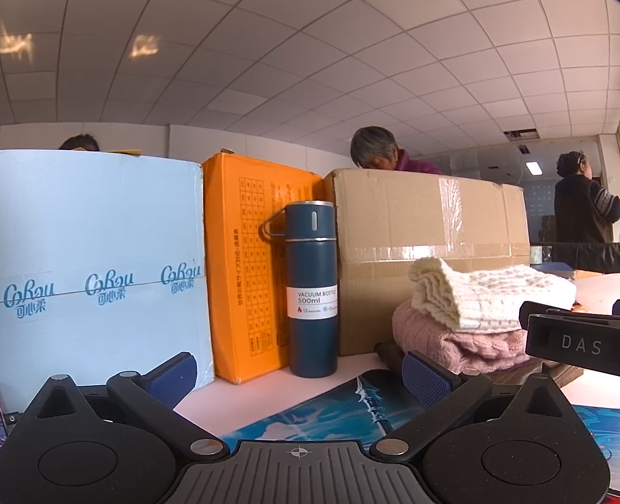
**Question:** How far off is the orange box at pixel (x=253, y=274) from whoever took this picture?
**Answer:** about 0.395 m

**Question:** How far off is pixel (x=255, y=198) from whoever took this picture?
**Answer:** about 0.405 m

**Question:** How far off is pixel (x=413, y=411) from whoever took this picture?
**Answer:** about 0.274 m

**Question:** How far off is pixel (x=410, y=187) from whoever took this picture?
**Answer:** about 0.487 m

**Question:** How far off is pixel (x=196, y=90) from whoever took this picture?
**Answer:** about 2.975 m

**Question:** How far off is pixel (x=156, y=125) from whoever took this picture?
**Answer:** about 3.652 m

